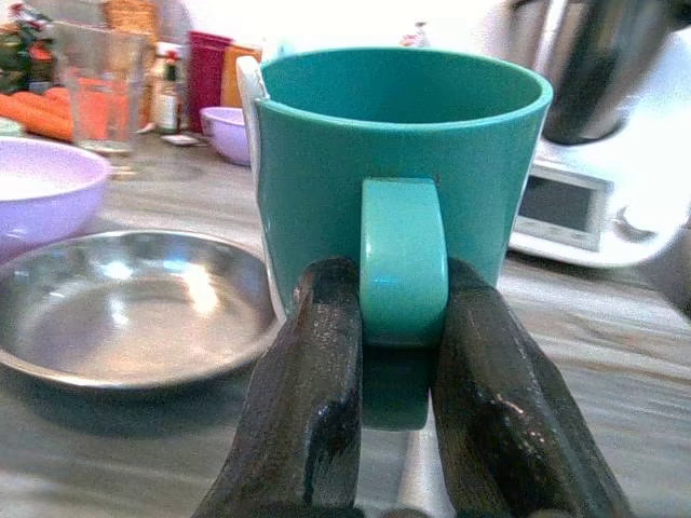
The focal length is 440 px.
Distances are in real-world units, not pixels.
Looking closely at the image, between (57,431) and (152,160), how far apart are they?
44.5 cm

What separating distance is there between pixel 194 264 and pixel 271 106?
0.218 meters

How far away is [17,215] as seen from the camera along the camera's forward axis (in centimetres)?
24.0

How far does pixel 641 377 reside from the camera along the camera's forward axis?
0.310m

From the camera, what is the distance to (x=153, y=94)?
680 mm

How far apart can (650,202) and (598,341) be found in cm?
20.2

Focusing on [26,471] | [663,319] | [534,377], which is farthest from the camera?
[663,319]

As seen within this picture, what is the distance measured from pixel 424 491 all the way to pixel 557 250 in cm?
33.2

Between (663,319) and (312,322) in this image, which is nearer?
(312,322)

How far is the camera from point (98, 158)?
0.328m

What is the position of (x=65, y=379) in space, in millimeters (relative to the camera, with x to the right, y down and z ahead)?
(-112, 50, 176)

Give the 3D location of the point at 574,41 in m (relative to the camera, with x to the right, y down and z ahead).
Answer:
(0.234, -0.215, 0.443)

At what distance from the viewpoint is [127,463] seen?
180mm

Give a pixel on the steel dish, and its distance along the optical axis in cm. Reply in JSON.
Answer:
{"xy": [131, 309], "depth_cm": 26.6}

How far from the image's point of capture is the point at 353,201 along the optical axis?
94mm

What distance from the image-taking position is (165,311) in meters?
0.269

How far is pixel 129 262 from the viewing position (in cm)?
28.2

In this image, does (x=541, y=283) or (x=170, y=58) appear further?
(x=170, y=58)
